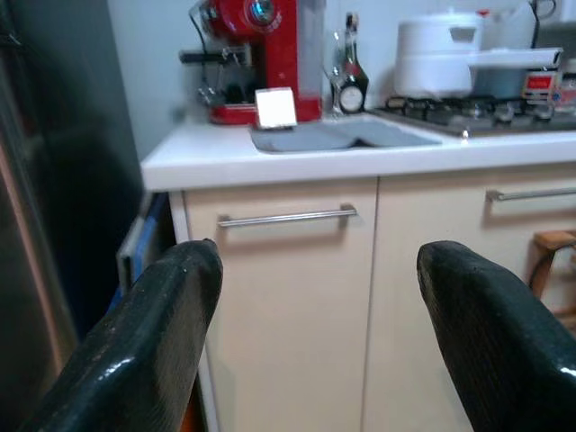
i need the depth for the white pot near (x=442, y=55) 839 mm or so.
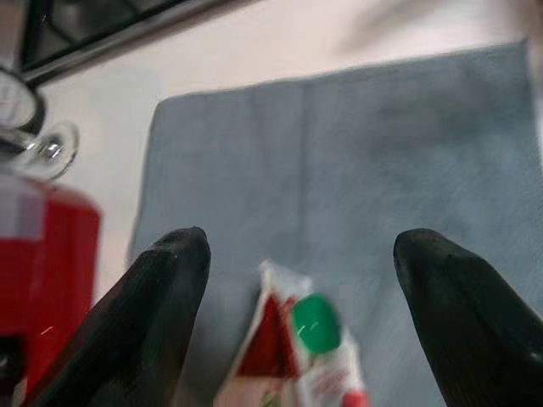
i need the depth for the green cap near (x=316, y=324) 184 mm or so.
